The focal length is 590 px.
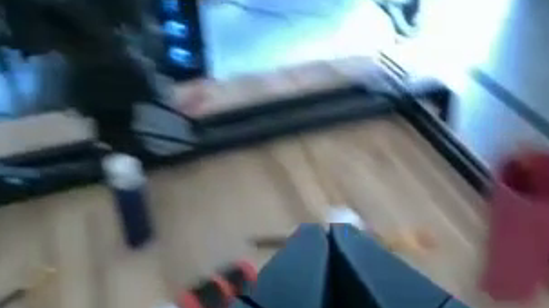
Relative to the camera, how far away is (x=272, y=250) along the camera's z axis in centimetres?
59.9

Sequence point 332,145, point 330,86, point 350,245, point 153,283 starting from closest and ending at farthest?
1. point 350,245
2. point 153,283
3. point 332,145
4. point 330,86

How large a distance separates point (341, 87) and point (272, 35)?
224.9cm

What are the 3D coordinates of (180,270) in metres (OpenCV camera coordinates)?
(-0.093, 0.115, 0.585)

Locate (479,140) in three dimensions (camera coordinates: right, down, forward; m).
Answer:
(0.763, -0.051, 2.184)

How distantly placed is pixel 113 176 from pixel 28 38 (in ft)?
0.753

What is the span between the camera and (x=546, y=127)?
221.8 centimetres

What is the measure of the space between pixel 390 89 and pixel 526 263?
364 mm

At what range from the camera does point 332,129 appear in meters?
0.772

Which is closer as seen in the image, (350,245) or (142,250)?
(350,245)

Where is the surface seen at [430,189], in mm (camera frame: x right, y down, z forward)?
(176, 40, 665)

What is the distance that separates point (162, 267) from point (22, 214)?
0.192m

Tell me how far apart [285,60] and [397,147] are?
2084 millimetres

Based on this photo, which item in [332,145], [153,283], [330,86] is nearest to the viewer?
[153,283]

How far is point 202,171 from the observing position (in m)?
0.714

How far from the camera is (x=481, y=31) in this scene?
292.0cm

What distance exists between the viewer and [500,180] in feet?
1.573

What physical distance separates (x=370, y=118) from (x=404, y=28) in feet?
6.144

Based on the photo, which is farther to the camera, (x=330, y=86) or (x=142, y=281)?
(x=330, y=86)

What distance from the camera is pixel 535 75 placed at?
2537 millimetres

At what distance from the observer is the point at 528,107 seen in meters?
2.328

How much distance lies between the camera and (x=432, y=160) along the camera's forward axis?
0.706m

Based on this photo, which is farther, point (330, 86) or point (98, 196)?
point (330, 86)
